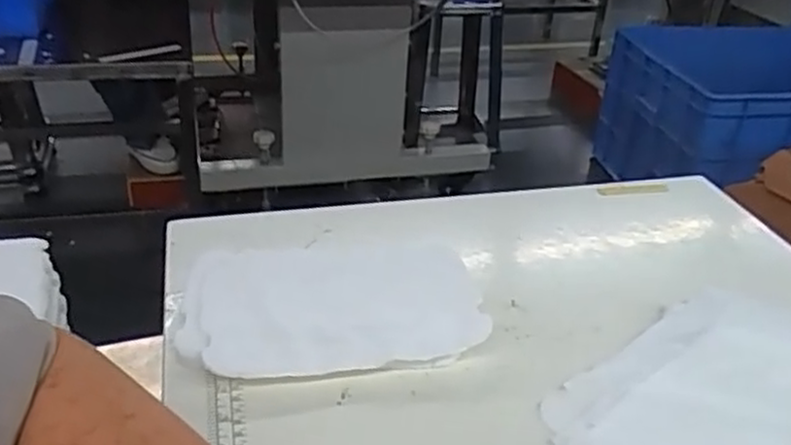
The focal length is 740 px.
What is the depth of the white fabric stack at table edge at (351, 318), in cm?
54.0
